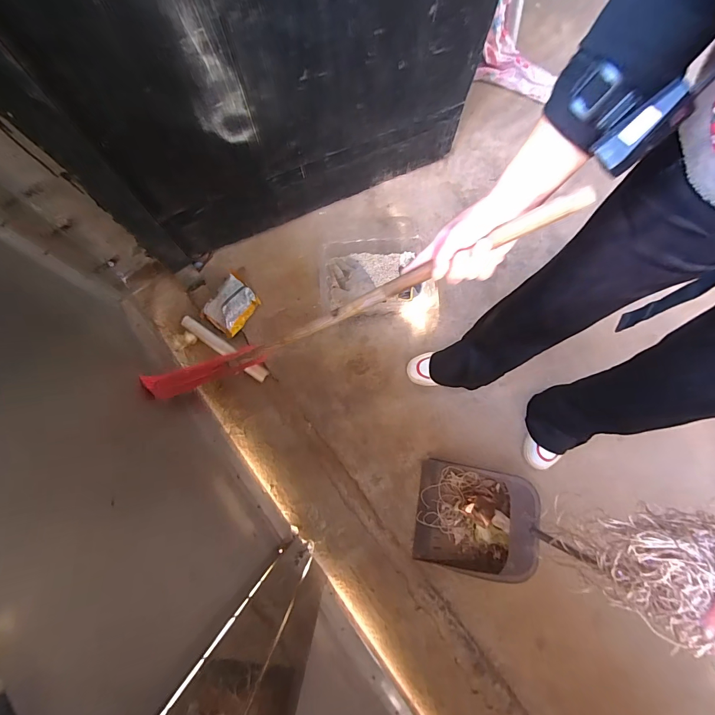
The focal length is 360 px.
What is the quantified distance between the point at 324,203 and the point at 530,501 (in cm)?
105.9

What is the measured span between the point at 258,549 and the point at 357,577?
0.269 m

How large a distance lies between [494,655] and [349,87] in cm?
142.9

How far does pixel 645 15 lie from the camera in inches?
10.94

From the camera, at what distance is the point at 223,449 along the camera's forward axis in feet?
3.092

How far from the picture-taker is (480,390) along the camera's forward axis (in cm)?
104.6

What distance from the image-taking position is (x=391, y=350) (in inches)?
43.50

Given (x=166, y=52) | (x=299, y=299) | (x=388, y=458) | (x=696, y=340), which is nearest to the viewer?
(x=696, y=340)

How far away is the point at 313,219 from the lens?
1186 mm

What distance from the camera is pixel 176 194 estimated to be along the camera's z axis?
0.886 metres

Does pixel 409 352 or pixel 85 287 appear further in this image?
pixel 409 352

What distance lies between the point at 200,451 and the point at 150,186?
0.653 meters

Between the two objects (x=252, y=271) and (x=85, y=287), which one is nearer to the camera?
(x=85, y=287)

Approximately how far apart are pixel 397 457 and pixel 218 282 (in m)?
0.783

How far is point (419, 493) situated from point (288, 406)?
44.4cm

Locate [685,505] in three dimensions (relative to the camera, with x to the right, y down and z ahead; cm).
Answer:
(92.0, 41.7, 100.2)

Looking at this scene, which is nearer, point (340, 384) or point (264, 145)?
point (264, 145)

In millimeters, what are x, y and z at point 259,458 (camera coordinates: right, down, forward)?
(-273, 280, 993)

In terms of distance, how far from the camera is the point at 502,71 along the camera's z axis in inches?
51.85

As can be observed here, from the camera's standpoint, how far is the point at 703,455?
1.087 m

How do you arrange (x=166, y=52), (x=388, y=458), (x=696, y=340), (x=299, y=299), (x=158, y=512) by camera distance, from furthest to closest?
(x=299, y=299), (x=388, y=458), (x=158, y=512), (x=166, y=52), (x=696, y=340)

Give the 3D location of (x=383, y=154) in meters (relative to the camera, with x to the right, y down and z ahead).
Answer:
(0.079, -0.621, 1.093)

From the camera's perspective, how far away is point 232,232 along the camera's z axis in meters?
1.100
